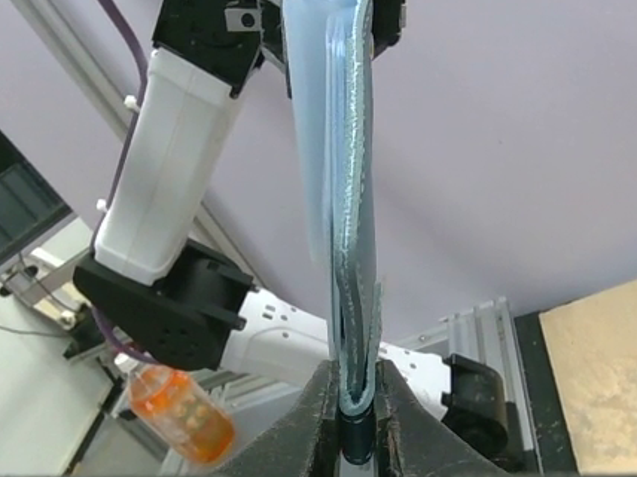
- What distance separates the blue layers at [329, 122] from the camera (millimeters)? Roughly is fine. Answer in a sentence.
- The camera is 128 millimeters from the blue layers at [329, 122].
- side-to-side offset of the blue layers at [329, 122] from fingertips
In millimeters, please. Roughly is fine. Tell me briefly.
- Roughly 6 millimeters left.
